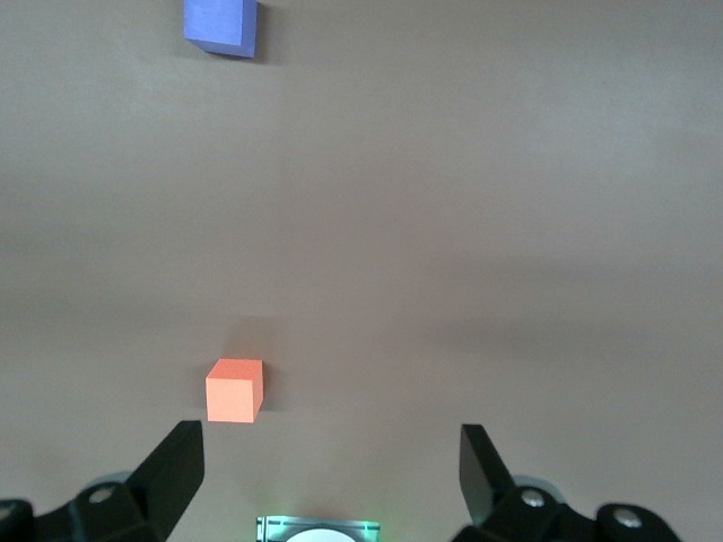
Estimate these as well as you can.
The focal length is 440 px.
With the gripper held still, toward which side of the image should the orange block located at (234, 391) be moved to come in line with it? right
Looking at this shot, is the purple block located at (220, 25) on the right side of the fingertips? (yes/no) no
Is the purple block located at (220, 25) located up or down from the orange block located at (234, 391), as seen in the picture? up
